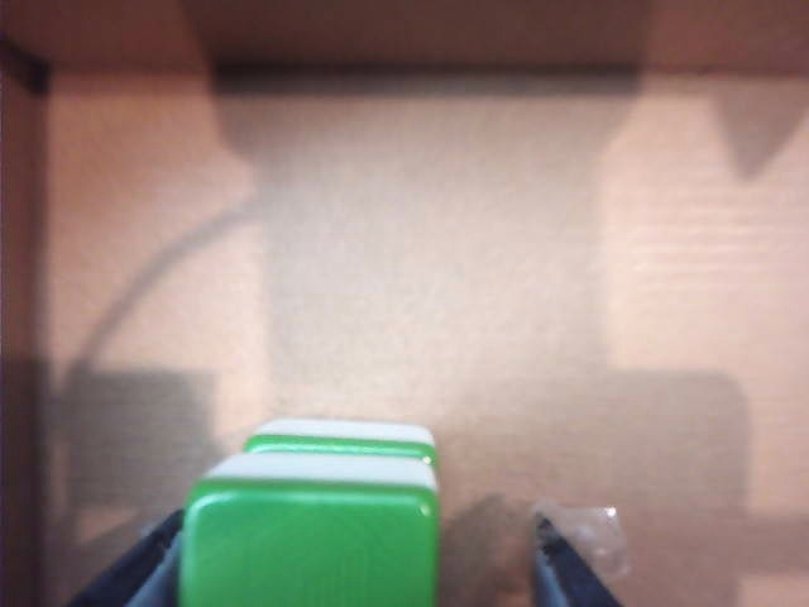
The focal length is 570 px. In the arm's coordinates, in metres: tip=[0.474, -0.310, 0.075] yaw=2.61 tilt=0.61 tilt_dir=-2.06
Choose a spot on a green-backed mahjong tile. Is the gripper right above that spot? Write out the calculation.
Green-backed mahjong tile: pixel (310, 538)
Spot straight below the gripper: (359, 535)
Offset right in the picture ≈ -0.003 m
Offset up in the picture ≈ 0.007 m
Picture right, in the arm's axes = (cos(yaw), sin(yaw)) = (cos(2.61), sin(2.61)) = (-0.862, 0.507)
Picture up, in the arm's axes = (-sin(yaw), cos(yaw)) = (-0.507, -0.862)
Move = offset right × picture right + offset up × picture up = -0.003 × (-0.862, 0.507) + 0.007 × (-0.507, -0.862) = (-0.001, -0.008) m
Goal = tip + move = (0.474, -0.310) + (-0.001, -0.008) = (0.473, -0.318) m
Length of the move = √((-0.001)² + (-0.008)²) = 0.008 m
Lined up (within 0.02 m)? 0.008 < 0.02, so yes
